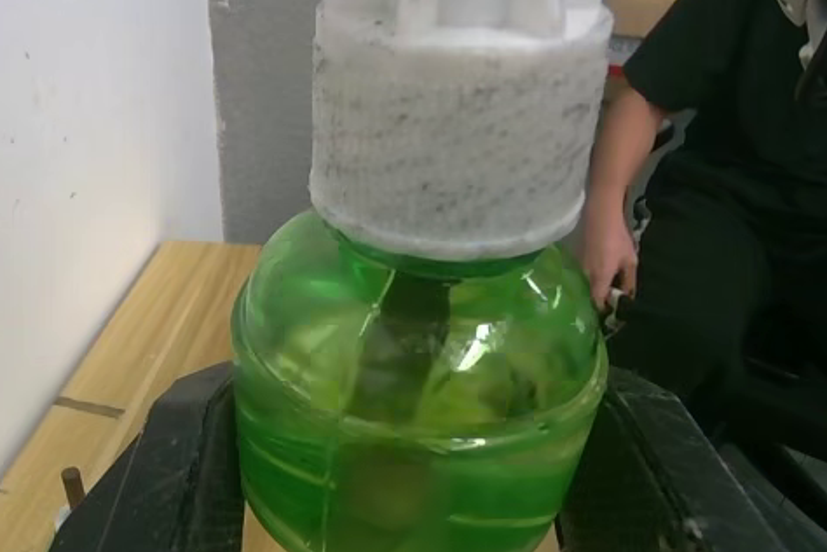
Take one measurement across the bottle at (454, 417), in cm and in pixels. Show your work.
Real span ≈ 3.7 cm
Opposite edges: (236, 386), (586, 436)
Span in the image = √((586 − 236)² + (436 − 386)²) = 354 px
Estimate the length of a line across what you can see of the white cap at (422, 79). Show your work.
Real span ≈ 2.4 cm
Opposite edges: (316, 75), (600, 86)
Span in the image = √((600 − 316)² + (86 − 75)²) = 284 px
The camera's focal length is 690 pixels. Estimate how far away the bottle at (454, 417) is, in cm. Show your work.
Distance from the camera = focal length × real span / span in the image = 690 × 3.7 / 354 = 7.2 cm
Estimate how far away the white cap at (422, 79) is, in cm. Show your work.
Distance from the camera = focal length × real span / span in the image = 690 × 2.4 / 284 = 5.8 cm
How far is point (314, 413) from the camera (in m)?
0.07
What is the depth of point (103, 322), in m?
0.50
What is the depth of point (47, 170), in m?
0.40
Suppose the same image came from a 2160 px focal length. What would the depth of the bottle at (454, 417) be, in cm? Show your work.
Distance from the camera = focal length × real span / span in the image = 2160 × 3.7 / 354 = 22.6 cm
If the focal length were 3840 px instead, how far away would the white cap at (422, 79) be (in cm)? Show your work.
Distance from the camera = focal length × real span / span in the image = 3840 × 2.4 / 284 = 32.5 cm
